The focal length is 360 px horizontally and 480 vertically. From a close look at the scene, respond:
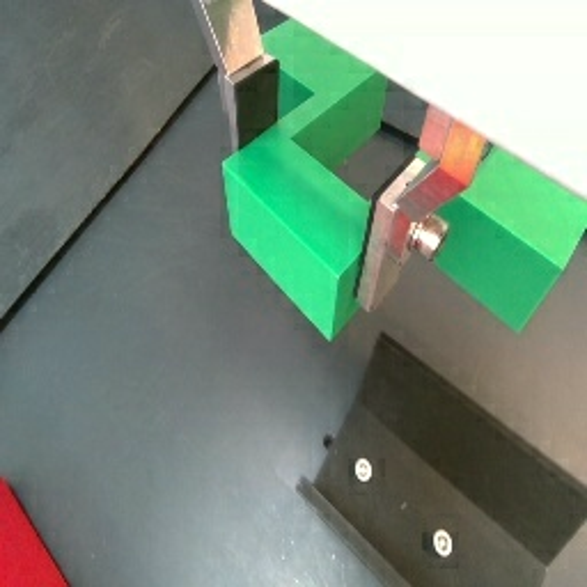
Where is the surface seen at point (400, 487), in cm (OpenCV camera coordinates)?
(6.8, 8.6, 21.4)

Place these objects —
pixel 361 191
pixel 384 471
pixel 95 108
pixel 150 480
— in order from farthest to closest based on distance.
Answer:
pixel 95 108 → pixel 361 191 → pixel 150 480 → pixel 384 471

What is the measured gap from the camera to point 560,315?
24.4cm

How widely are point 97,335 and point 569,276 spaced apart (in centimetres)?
36.1

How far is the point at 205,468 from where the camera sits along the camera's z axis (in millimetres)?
242

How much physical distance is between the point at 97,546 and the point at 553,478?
0.886 feet

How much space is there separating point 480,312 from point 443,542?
12.0 cm

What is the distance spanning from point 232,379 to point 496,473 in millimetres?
171

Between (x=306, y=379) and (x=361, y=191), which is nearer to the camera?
(x=306, y=379)

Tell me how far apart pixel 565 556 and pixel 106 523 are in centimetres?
27.7

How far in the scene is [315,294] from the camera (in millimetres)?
144

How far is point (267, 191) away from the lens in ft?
0.488

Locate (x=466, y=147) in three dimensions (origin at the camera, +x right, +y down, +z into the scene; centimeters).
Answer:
(4.9, -3.0, 9.7)

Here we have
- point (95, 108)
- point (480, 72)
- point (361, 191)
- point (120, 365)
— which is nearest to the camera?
point (480, 72)

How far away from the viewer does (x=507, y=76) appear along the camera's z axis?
59mm

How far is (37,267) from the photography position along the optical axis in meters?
0.316

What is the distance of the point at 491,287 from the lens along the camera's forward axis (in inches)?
6.10

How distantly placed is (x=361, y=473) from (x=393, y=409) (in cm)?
3.5

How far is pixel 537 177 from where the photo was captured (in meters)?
0.155

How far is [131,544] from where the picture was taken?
0.231m

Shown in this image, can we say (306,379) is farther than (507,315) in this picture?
Yes

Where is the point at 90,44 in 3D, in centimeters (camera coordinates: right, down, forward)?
(-18.0, -17.4, 32.7)

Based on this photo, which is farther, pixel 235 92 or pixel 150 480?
pixel 150 480
